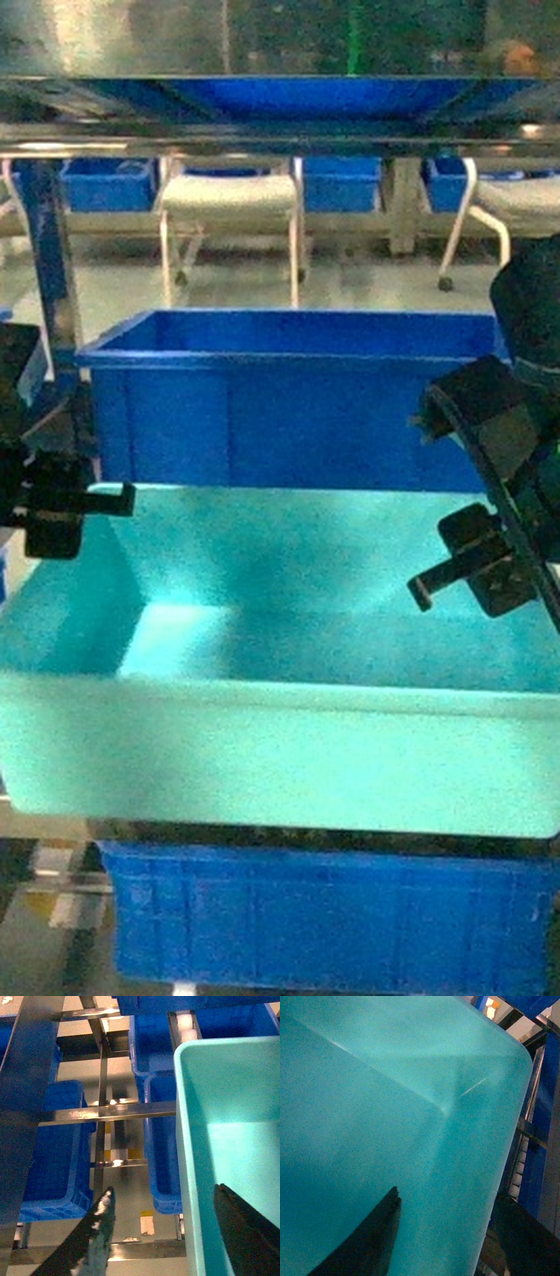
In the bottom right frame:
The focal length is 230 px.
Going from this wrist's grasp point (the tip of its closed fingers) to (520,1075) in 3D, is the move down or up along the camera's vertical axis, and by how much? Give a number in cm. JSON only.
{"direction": "up", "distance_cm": 6.5}

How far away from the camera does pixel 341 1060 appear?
0.192m

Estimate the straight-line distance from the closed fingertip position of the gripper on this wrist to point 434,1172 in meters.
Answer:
0.087

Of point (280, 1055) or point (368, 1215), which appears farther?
point (280, 1055)

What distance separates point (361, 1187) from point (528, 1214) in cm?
12.7

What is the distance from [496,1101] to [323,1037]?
14.5cm

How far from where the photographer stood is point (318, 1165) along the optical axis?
0.170 metres

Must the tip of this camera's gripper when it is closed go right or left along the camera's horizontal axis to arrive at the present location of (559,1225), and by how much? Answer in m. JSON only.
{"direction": "right", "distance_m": 0.142}

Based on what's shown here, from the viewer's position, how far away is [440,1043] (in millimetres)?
163

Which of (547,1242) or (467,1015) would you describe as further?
(467,1015)

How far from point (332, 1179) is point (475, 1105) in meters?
0.121

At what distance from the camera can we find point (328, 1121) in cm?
17.9

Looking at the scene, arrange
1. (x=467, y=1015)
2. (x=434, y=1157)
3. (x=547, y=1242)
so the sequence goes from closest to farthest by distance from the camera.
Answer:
(x=547, y=1242) < (x=467, y=1015) < (x=434, y=1157)

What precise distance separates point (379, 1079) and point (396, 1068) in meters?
0.018

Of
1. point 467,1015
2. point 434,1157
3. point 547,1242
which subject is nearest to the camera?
point 547,1242

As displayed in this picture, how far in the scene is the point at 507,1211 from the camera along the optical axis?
8.5 cm

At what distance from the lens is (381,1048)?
0.599 ft

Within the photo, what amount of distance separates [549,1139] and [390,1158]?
230 millimetres

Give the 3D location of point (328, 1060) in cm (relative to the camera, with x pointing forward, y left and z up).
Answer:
(18.8, 7.3, 6.0)

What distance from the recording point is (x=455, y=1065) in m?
0.175

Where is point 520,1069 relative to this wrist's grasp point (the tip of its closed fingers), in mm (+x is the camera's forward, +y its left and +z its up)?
(51, -54, 68)

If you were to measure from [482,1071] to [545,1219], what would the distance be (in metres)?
0.190

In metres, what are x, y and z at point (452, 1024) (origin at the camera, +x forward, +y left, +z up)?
(0.148, -0.021, 0.070)

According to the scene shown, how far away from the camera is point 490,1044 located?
0.153 m

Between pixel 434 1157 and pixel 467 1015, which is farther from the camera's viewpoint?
pixel 434 1157

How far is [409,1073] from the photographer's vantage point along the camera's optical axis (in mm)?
196

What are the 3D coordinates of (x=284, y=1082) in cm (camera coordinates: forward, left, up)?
(17.3, 9.8, 3.9)
